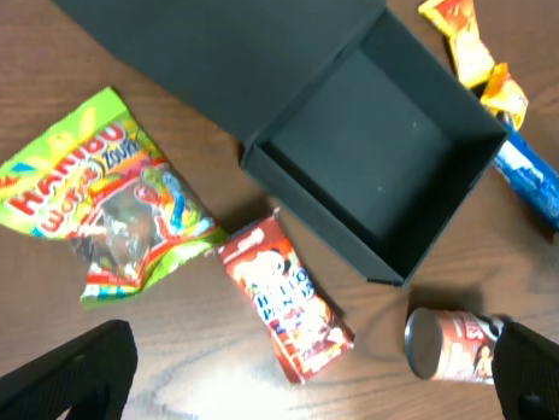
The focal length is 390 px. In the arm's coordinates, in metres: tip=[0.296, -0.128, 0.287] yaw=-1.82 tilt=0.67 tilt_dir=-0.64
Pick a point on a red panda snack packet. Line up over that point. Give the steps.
Red panda snack packet: pixel (312, 339)
Going straight down, the gripper lands at: (219, 281)
Offset right in the image ≈ 0.079 m
Offset up in the image ≈ -0.048 m
Image right, in the arm's axes = (cos(yaw), sin(yaw)) = (cos(-1.82), sin(-1.82)) = (-0.247, -0.969)
Image up, in the arm's axes = (-sin(yaw), cos(yaw)) = (0.969, -0.247)
Move = offset right · image right + offset up · image up = 0.079 · (-0.247, -0.969) + (-0.048) · (0.969, -0.247) = (-0.066, -0.065) m
New position = tip + move = (0.296, -0.128) + (-0.066, -0.065) = (0.230, -0.193) m
Distance to move = √((-0.066)² + (-0.065)²) = 0.093 m
Already lined up (within 0.02 m)? 0.093 ≥ 0.02, so no
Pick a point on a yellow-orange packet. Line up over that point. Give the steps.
Yellow-orange packet: pixel (505, 99)
Going straight down, the gripper lands at: (219, 281)
Offset right in the image ≈ 0.309 m
Offset up in the image ≈ 0.209 m
Image right, in the arm's axes = (cos(yaw), sin(yaw)) = (cos(-1.82), sin(-1.82)) = (-0.247, -0.969)
Image up, in the arm's axes = (-sin(yaw), cos(yaw)) = (0.969, -0.247)
Move = offset right · image right + offset up · image up = 0.309 · (-0.247, -0.969) + 0.209 · (0.969, -0.247) = (0.126, -0.351) m
New position = tip + move = (0.296, -0.128) + (0.126, -0.351) = (0.422, -0.479) m
Distance to move = √(0.126² + (-0.351)²) = 0.373 m
Already lined up (within 0.02 m)? 0.373 ≥ 0.02, so no
